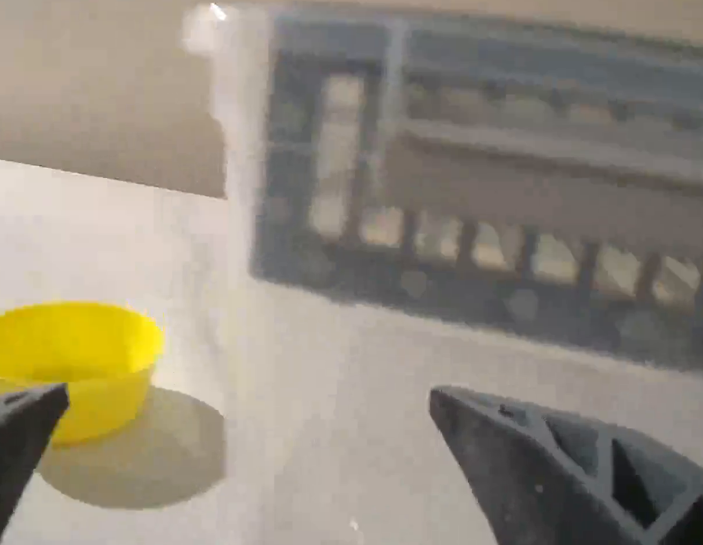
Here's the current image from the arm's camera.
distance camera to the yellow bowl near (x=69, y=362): 37 centimetres
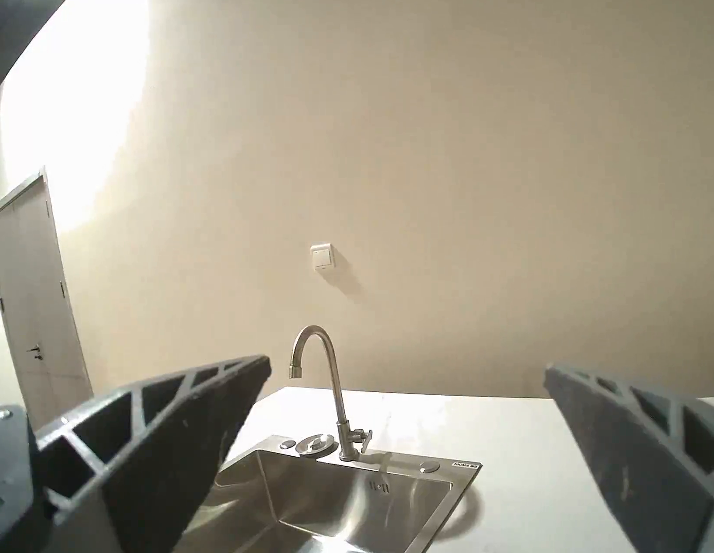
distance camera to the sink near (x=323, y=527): 88 centimetres
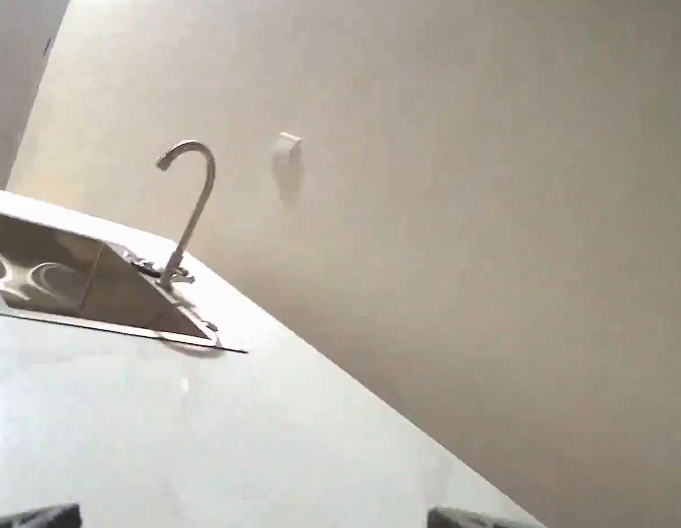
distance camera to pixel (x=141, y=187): 204 centimetres
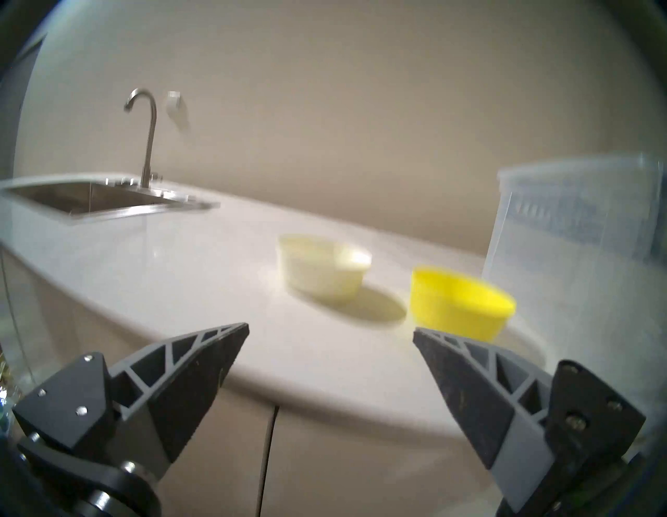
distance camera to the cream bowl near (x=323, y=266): 26 centimetres
